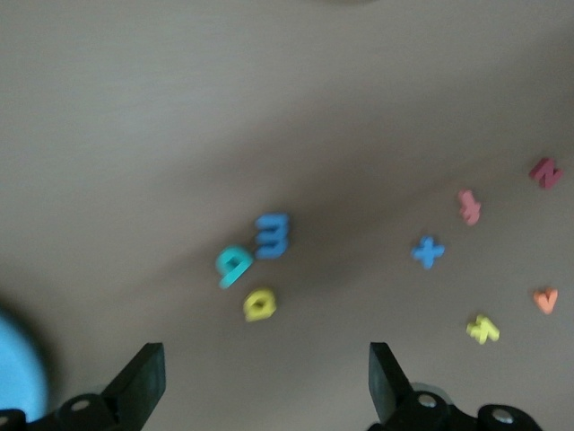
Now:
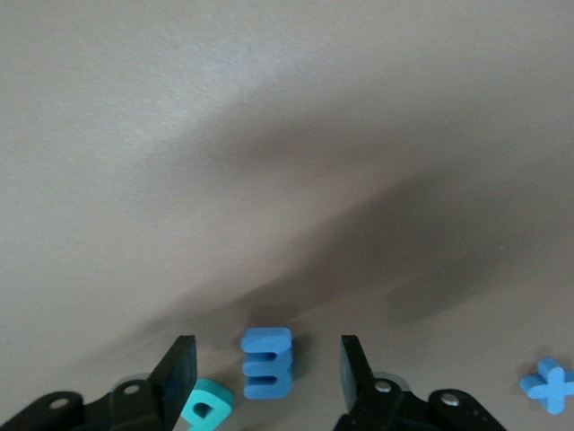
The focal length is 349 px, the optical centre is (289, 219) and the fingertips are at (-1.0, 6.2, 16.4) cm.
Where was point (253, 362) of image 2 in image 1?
[262, 235]
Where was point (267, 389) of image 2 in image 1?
[271, 251]
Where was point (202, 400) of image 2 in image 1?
[233, 256]
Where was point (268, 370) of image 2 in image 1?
[272, 239]
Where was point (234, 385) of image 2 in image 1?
[250, 251]
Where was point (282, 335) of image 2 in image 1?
[281, 217]
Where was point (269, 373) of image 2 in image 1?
[272, 241]
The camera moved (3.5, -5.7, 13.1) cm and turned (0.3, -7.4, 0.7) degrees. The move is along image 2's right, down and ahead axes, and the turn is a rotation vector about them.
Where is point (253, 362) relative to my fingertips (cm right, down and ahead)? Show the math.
Same point in image 1: (262, 235)
Lens distortion: small
Corrected for the turn = (262, 235) rotated by (-0.3, 7.4, -0.7) degrees = (307, 237)
Parallax in y = 237 - 362 = -125 px
Pixels from centre = 237 - 219 = 18 px
Depth = (focal length * move down - pixels from centre * move ahead) / parallax = (349 * (-5.7) - 18 * 13.1) / (-125) = (-1989.3 - 235.8) / (-125) = -2225.1 / (-125) = 17.8 cm
Right of the camera = (x - centre x) * depth / focal length = (253 - 289) * 17.8 / 349 = -1.8 cm
Down from the camera = (y - centre y) * depth / focal length = (362 - 219) * 17.8 / 349 = 7.3 cm
From the fingertips = (right, down, depth) - fingertips = (-1.8, 7.3, 17.8) - (-1.0, 6.2, 16.4) = (-0.8, 1.1, 1.4) cm
Between the fingers? maybe
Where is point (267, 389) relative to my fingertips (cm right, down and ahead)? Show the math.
Same point in image 1: (271, 251)
Lens distortion: small
Corrected for the turn = (271, 251) rotated by (-0.3, 7.4, -0.7) degrees = (317, 253)
Parallax in y = 253 - 389 = -136 px
Pixels from centre = 253 - 219 = 34 px
Depth = (focal length * move down - pixels from centre * move ahead) / parallax = (349 * (-5.7) - 34 * 13.1) / (-136) = (-1989.3 - 445.4) / (-136) = -2434.7 / (-136) = 17.9 cm
Right of the camera = (x - centre x) * depth / focal length = (267 - 289) * 17.9 / 349 = -1.1 cm
Down from the camera = (y - centre y) * depth / focal length = (389 - 219) * 17.9 / 349 = 8.7 cm
From the fingertips = (right, down, depth) - fingertips = (-1.1, 8.7, 17.9) - (-1.0, 6.2, 16.4) = (-0.1, 2.5, 1.5) cm
Between the fingers? no
